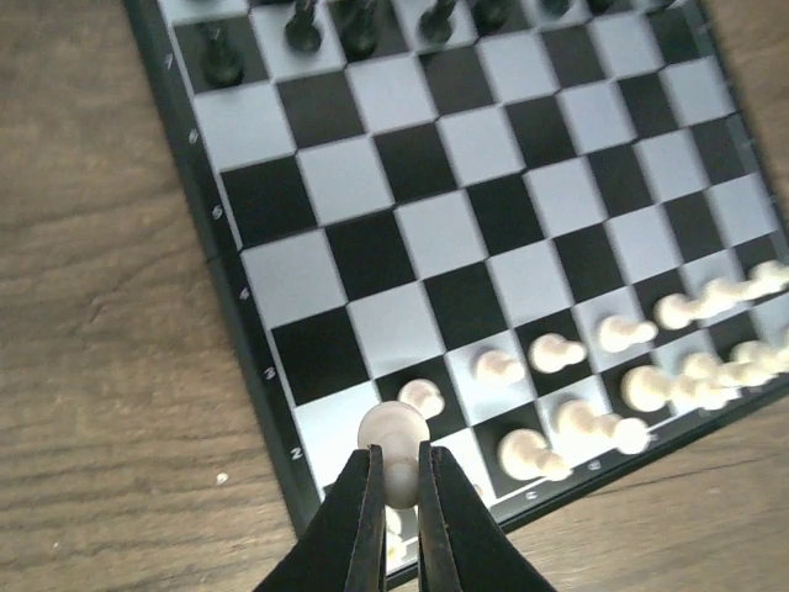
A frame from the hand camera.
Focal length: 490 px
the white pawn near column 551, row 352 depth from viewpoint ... 19.8cm
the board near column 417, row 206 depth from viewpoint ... 20.3cm
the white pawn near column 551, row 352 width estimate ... 1.5cm
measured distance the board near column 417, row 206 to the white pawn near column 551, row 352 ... 8.2cm
